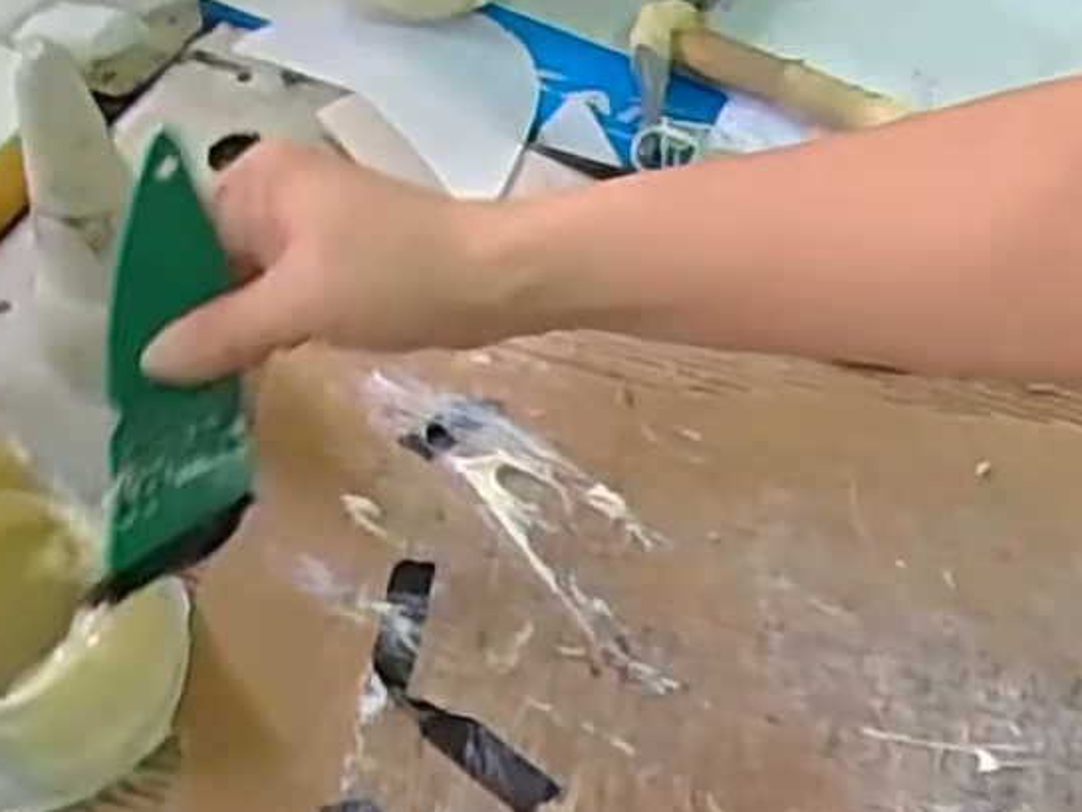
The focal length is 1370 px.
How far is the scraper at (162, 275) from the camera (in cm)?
39.1
